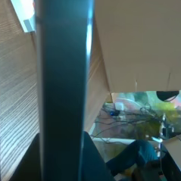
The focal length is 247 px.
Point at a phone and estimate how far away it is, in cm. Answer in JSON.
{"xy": [65, 34], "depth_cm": 4.7}
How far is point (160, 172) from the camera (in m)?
0.18
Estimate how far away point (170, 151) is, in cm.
13.3
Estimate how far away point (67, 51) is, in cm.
4.8
